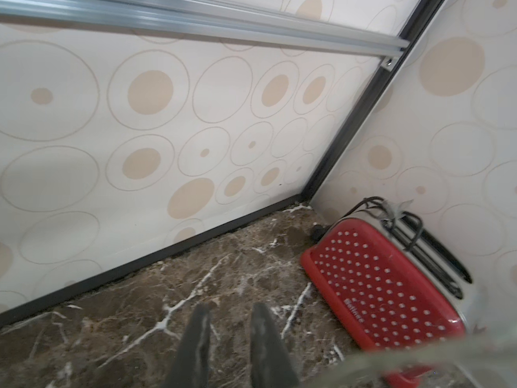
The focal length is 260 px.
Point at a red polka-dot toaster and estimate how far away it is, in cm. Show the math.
Pixel: (404, 298)
Opposite edges: (343, 326), (443, 245)
Span in pixels = √((443 - 343)² + (326 - 245)²) = 129 px
True span ≈ 23.1 cm
Distance from the camera = focal length × true span / span in pixels = 260 × 23.1 / 129 = 46.6 cm
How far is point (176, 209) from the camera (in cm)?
51.7
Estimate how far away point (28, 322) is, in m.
0.388
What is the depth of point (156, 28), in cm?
24.4
